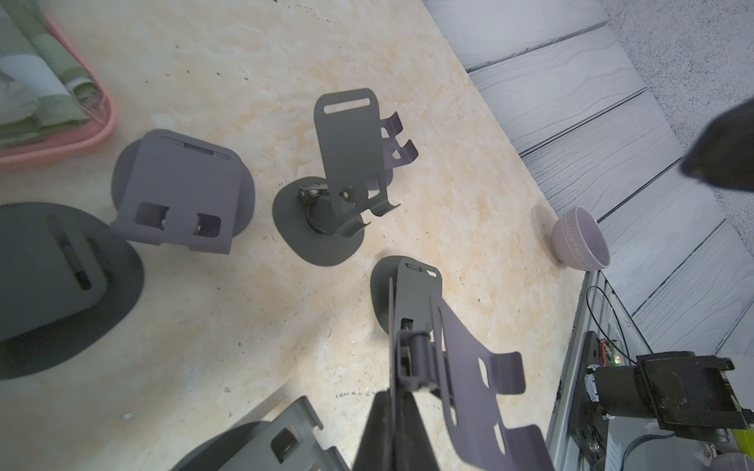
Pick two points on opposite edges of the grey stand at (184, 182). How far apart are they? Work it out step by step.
Actual size ≈ 7.3 cm
Opposite edges: (174, 242), (193, 138)
Apparent size = √((193 − 174)² + (242 − 138)²) = 106 px
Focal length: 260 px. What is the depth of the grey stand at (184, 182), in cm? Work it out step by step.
Distance from the camera = focal length × actual size / apparent size = 260 × 7.3 / 106 = 17.9 cm
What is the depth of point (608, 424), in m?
0.384
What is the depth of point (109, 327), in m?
0.144
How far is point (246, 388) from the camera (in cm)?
17.0
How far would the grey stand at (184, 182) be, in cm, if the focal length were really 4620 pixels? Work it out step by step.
Distance from the camera = focal length × actual size / apparent size = 4620 × 7.3 / 106 = 318.2 cm
